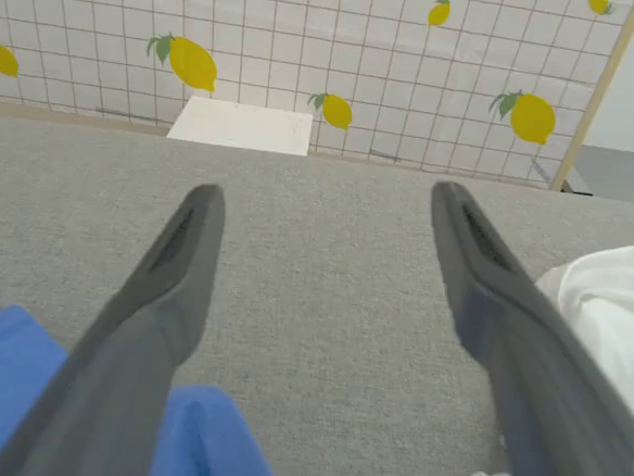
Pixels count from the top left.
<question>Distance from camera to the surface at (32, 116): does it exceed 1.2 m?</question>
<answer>nope</answer>
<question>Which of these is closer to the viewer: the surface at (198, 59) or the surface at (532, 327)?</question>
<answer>the surface at (532, 327)</answer>
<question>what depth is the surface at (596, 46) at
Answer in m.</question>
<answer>0.814 m</answer>
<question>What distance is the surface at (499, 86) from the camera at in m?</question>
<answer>0.869 m</answer>
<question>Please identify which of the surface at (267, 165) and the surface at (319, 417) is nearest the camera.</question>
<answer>the surface at (319, 417)</answer>
